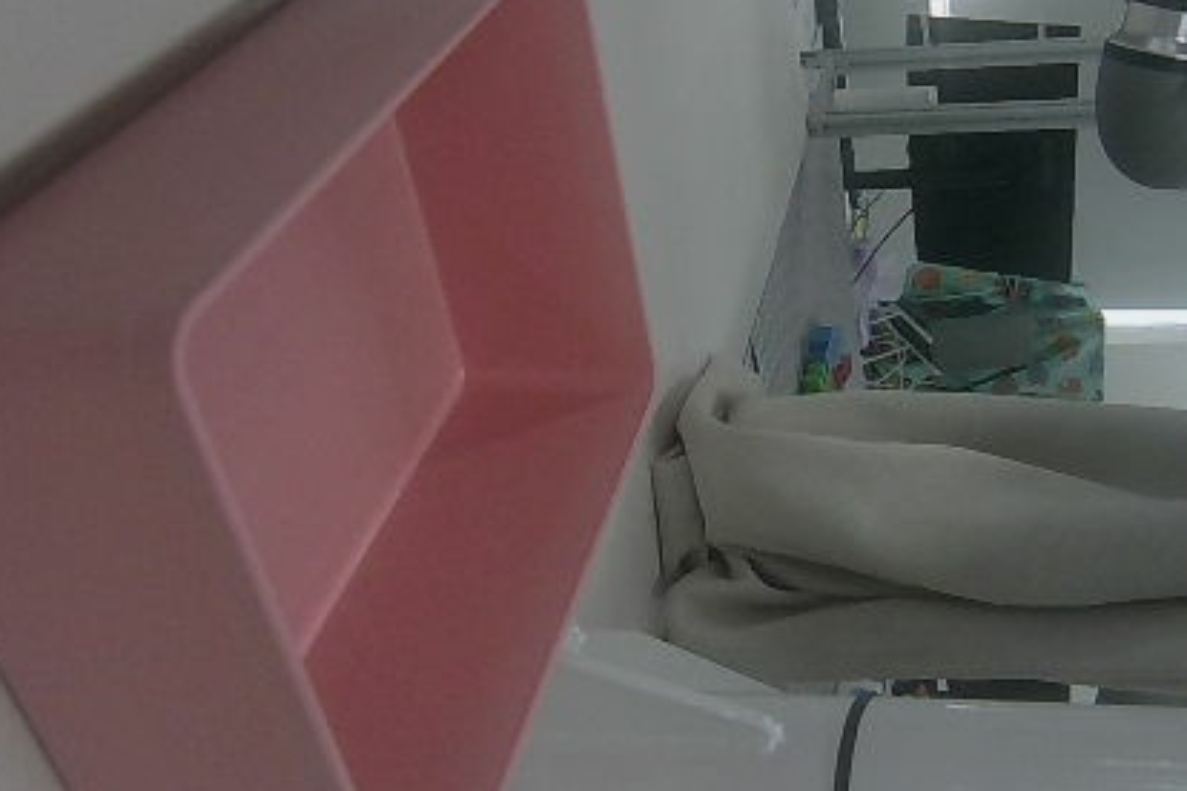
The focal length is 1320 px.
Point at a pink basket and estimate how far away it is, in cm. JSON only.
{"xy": [256, 431], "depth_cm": 49.9}
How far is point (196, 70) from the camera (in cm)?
46.8
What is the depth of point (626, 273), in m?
0.640
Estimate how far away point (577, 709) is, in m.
0.660
